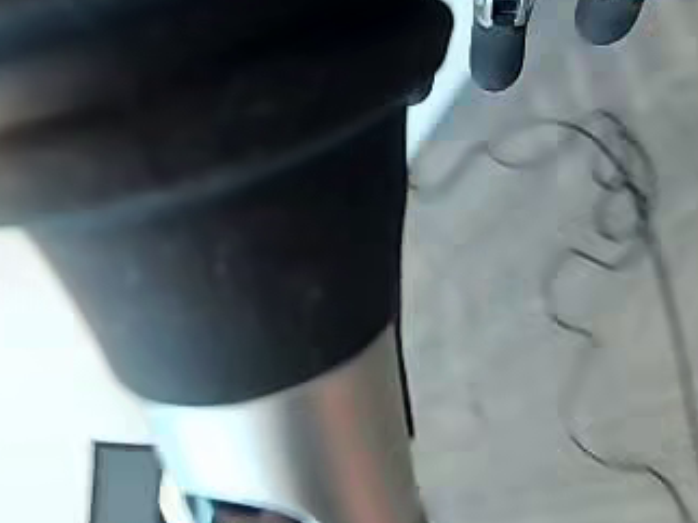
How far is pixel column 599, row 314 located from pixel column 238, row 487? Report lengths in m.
1.161 m
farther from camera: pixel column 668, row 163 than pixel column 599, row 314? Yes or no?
no
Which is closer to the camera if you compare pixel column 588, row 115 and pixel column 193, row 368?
pixel column 193, row 368
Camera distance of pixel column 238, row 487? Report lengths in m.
0.078 m
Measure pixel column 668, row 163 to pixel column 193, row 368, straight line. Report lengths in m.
1.069 m
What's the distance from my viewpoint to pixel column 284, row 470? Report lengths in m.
0.074 m
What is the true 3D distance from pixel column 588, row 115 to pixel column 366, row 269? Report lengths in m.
1.209 m
